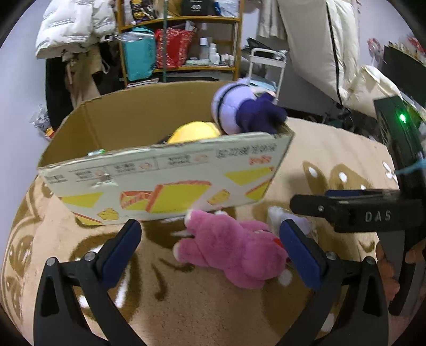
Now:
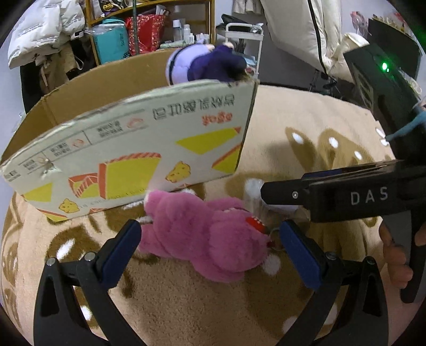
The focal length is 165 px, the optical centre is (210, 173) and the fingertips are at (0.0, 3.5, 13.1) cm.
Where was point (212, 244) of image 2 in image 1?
[246, 257]
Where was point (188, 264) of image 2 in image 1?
[220, 273]
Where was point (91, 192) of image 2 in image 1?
[139, 206]
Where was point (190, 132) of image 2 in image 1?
[237, 168]
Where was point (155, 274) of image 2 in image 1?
[188, 280]
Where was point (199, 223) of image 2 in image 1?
[238, 240]
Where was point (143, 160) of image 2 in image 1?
[195, 186]
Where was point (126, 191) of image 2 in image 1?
[170, 208]
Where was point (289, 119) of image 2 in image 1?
[307, 153]
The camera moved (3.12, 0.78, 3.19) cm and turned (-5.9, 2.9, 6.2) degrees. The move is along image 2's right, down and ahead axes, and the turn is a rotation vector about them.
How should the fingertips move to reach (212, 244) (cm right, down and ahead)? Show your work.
Match in image 1: (246, 257)
Lens distortion: too large to triangulate
Estimated depth ≈ 10.6 cm
Right of the camera ≈ 0.1 cm
Down from the camera ≈ 4.9 cm
Offset = (right, down, depth) − fingertips = (0.1, 4.9, 10.6) − (0.0, 3.5, 13.1) = (0.1, 1.4, -2.5) cm
Is that point where the fingertips would close? maybe
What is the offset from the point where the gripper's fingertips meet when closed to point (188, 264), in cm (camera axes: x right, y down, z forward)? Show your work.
Match in image 1: (220, 273)
Lens distortion: too large to triangulate
Estimated depth ≈ 12.9 cm
Right of the camera ≈ -2.0 cm
Down from the camera ≈ 8.0 cm
Offset = (right, down, depth) − fingertips = (-2.0, 8.0, 12.9) − (0.0, 3.5, 13.1) = (-2.0, 4.5, -0.2) cm
Is that point where the fingertips would close? no
